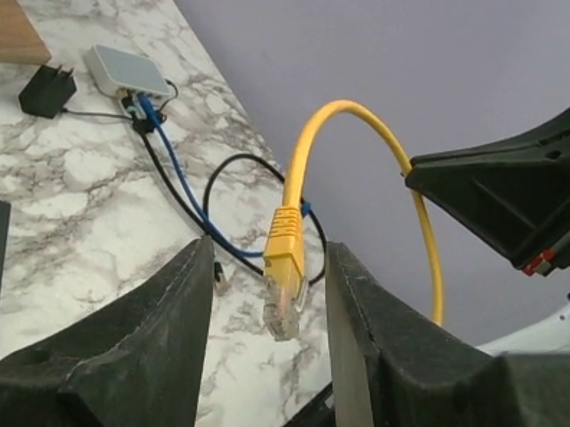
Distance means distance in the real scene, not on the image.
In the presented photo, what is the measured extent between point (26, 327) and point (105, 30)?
1.557 feet

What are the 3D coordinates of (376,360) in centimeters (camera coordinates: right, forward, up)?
(1.2, 7.4, -1.9)

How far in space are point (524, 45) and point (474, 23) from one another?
0.077 m

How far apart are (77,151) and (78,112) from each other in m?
0.061

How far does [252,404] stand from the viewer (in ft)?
1.879

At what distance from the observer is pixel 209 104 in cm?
87.0

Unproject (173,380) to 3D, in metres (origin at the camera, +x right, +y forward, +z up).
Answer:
(-0.020, 0.102, -0.030)

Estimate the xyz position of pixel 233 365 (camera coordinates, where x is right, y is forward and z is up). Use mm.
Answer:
(-52, 584, -155)

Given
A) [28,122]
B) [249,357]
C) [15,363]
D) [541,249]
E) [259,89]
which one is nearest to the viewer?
[15,363]

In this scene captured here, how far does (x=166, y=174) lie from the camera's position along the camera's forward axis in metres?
0.687

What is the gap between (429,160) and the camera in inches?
12.72

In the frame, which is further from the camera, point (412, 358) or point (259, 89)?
point (259, 89)

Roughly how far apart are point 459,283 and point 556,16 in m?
0.404

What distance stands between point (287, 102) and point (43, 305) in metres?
0.578

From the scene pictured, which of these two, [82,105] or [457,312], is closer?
[82,105]

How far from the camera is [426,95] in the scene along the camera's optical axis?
0.835 m

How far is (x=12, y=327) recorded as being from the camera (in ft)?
1.426

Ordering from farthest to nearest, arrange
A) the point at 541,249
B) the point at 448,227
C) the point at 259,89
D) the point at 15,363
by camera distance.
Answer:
1. the point at 259,89
2. the point at 448,227
3. the point at 541,249
4. the point at 15,363

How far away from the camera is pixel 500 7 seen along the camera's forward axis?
767mm

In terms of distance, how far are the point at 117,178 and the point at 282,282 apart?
0.500 metres

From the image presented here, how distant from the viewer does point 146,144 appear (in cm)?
67.3

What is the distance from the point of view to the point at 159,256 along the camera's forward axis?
23.43 inches

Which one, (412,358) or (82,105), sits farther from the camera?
(82,105)
